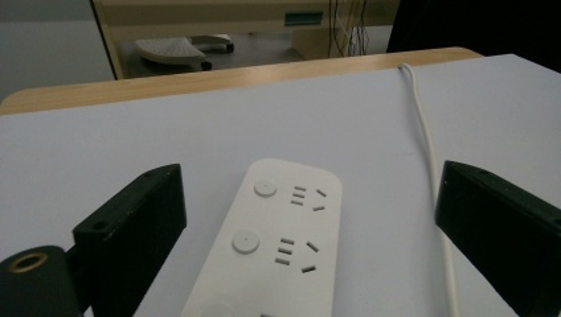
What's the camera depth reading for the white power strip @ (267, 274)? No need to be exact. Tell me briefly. Looking through the camera, the white power strip @ (267, 274) is about 0.15 m away.
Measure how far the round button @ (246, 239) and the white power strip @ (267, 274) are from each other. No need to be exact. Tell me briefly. Straight-line distance, the round button @ (246, 239) to the white power strip @ (267, 274): 0.02 m.
